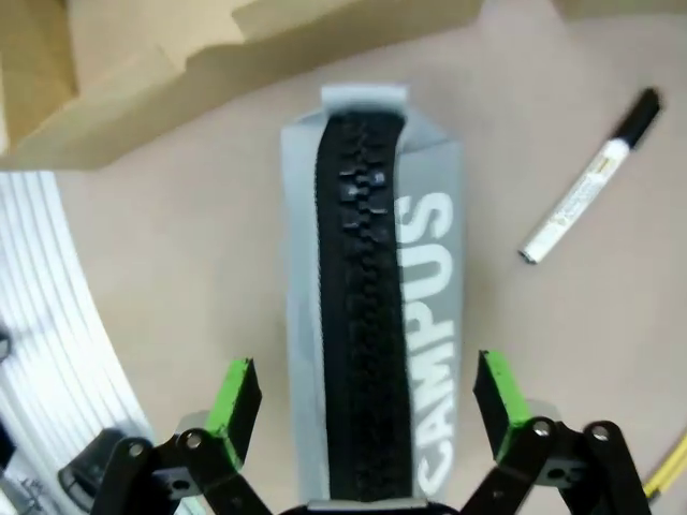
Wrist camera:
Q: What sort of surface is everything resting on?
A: A plain, light beige surface
Q: I need to know which of the spot at pixel 140,233 and the spot at pixel 207,67 is farther from the camera.
A: The spot at pixel 140,233.
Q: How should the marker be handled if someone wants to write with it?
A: Hold the white barrel and pull off the black cap before writing.
Q: For this image, is the spot at pixel 300,34 less than 0.3 m away from the camera? (Y/N)
A: Y.
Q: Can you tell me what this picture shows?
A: A gripper with green-tipped fingers is over a grey case with a black zipper and white lettering, with a marker to its right and cardboard along the top edge.
